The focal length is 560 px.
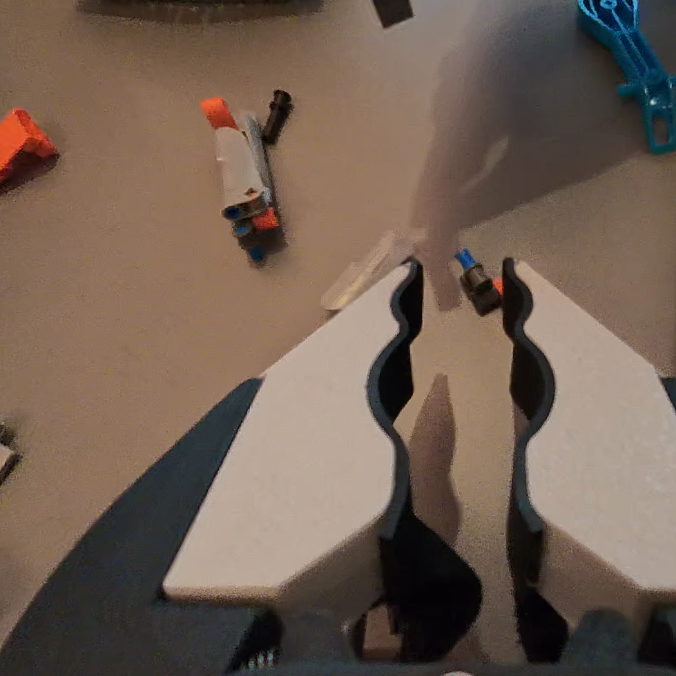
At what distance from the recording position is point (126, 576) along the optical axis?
0.072 metres

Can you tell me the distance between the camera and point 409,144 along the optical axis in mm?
232

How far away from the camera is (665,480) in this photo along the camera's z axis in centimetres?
6.8

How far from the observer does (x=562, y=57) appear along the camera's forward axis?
0.231 meters

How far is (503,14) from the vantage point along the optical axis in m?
0.250

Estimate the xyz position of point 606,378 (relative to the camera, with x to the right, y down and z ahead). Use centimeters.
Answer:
(4.5, 0.7, 8.6)

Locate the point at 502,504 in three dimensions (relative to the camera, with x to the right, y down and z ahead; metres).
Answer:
(0.052, 0.052, 0.167)

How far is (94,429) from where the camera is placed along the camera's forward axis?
21.5cm

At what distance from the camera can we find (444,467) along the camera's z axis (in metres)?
0.176

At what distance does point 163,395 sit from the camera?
21.4 centimetres

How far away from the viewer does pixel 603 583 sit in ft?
0.195
